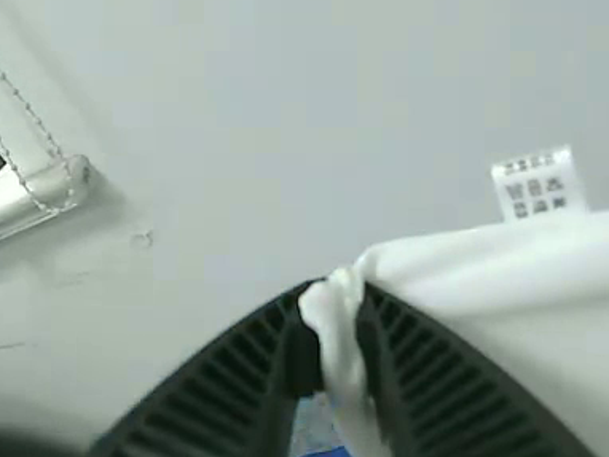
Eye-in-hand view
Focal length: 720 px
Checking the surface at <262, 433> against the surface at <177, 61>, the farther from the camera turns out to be the surface at <177, 61>.
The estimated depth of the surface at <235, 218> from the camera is 62.6 centimetres.
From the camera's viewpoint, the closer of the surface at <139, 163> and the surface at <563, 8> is the surface at <563, 8>.
